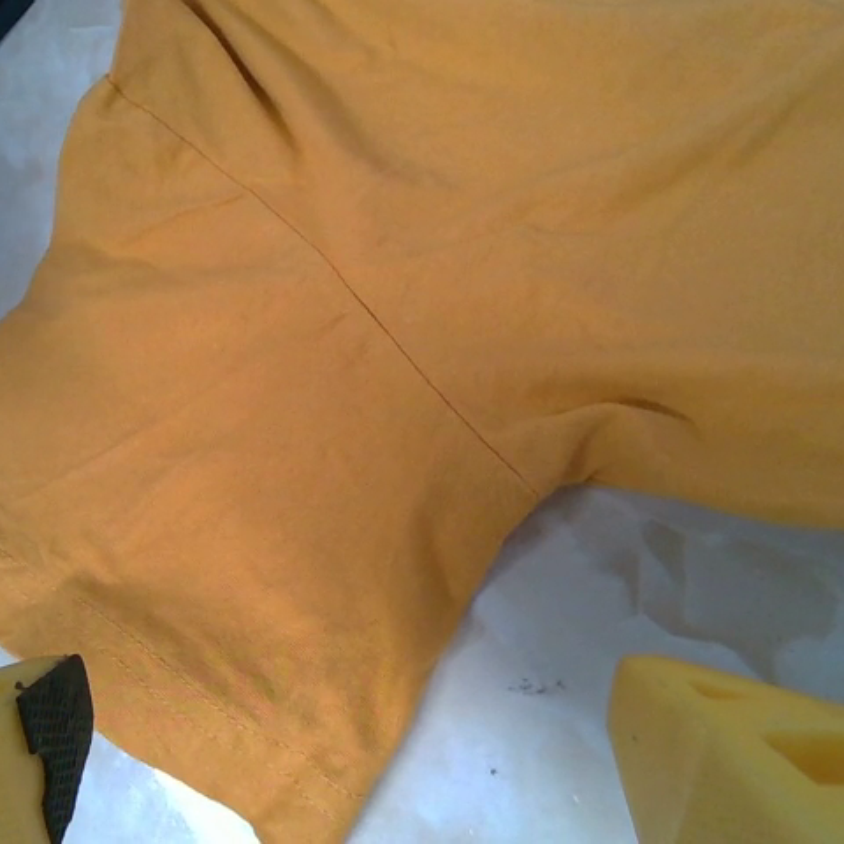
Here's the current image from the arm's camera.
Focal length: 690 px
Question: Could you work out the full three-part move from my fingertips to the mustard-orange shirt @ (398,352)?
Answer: Should be 1.4cm right, 0.9cm up and 11.0cm forward.

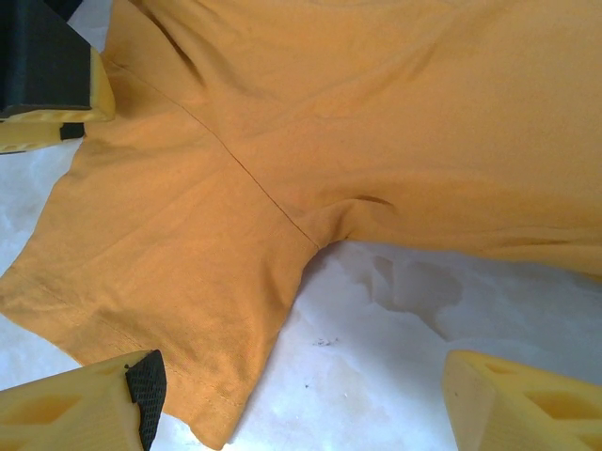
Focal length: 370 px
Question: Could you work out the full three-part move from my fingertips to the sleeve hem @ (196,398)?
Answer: Should be 5.1cm left, 7.8cm down and 5.5cm forward.

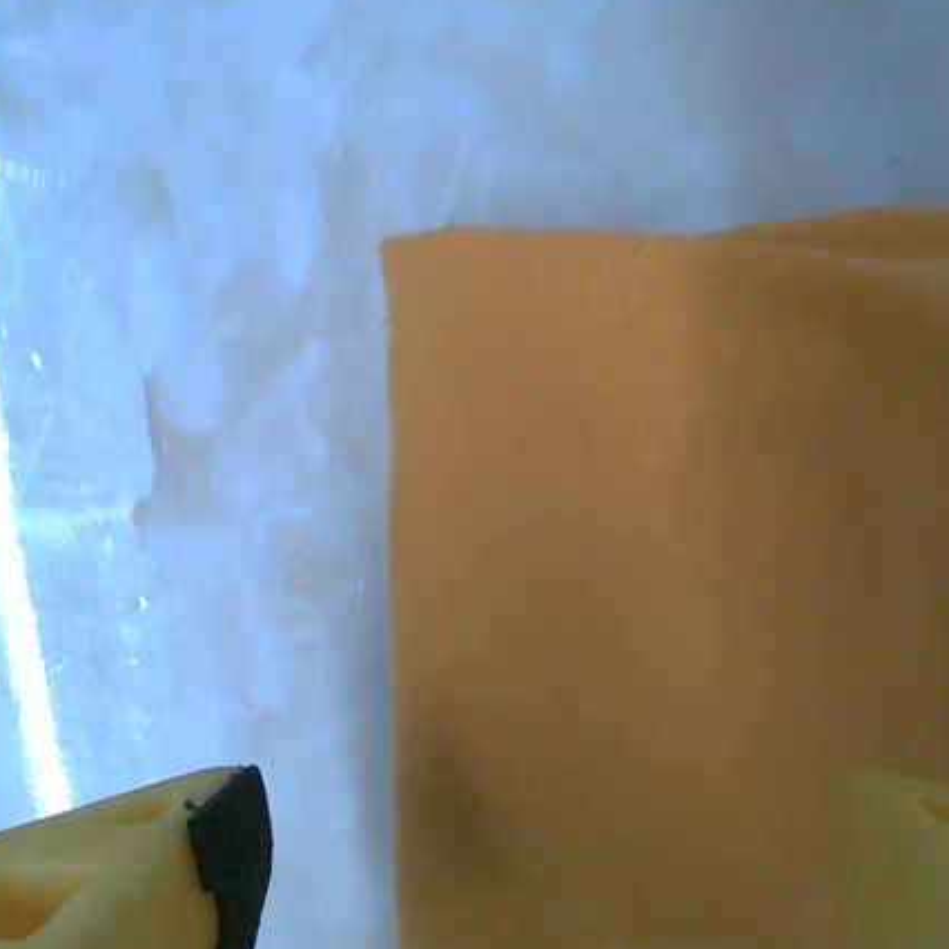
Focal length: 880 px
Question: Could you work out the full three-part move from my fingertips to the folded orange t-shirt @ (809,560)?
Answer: Should be 4.1cm right, 0.2cm up and 4.9cm forward.

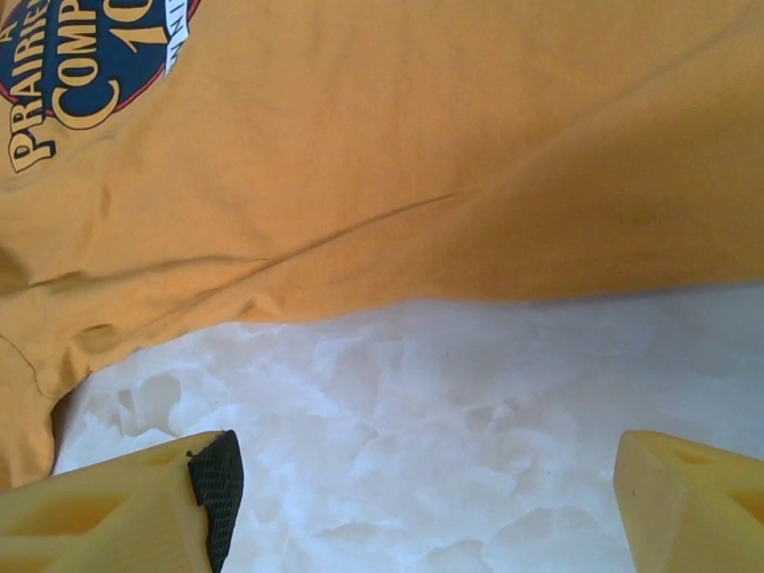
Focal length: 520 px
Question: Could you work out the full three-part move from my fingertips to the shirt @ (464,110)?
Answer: Should be 1.6cm right, 3.7cm up and 13.8cm forward.

